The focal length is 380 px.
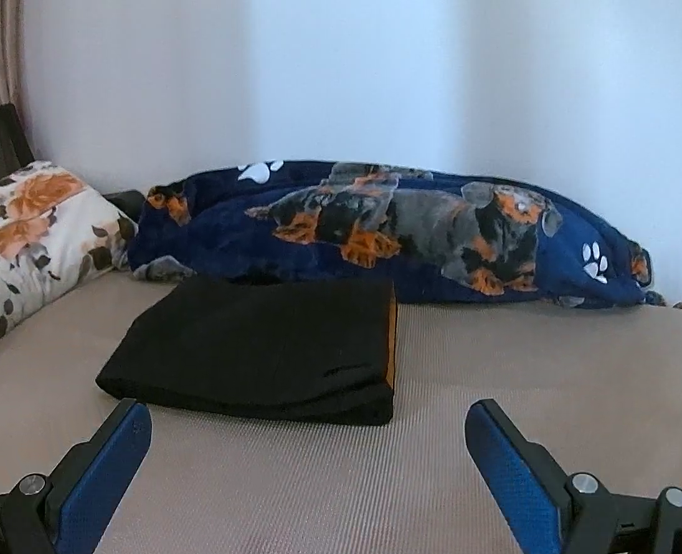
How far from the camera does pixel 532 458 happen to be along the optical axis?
0.249 feet

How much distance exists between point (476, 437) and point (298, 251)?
452 mm

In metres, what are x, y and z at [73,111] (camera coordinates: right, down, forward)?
(-0.633, -0.412, 0.698)

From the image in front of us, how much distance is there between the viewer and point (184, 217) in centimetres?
61.4

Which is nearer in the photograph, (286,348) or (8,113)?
(286,348)

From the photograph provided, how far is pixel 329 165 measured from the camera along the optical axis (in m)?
0.638

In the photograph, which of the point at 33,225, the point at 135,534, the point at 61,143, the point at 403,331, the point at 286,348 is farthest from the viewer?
the point at 61,143

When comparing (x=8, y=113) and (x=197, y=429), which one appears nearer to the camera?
(x=197, y=429)

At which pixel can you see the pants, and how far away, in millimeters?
(261, 349), 378 millimeters

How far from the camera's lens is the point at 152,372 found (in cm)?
34.1

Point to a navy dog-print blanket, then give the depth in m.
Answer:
(405,237), 0.502 m

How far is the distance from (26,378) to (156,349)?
0.652 ft

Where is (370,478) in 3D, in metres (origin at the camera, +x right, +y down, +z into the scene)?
(0.026, 0.159, 0.274)

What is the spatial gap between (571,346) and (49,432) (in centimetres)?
61.4

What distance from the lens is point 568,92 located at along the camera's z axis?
1.675ft

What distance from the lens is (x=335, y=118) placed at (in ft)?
2.033

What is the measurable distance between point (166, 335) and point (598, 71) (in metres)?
0.772

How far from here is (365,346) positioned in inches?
14.72

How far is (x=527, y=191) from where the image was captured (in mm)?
534
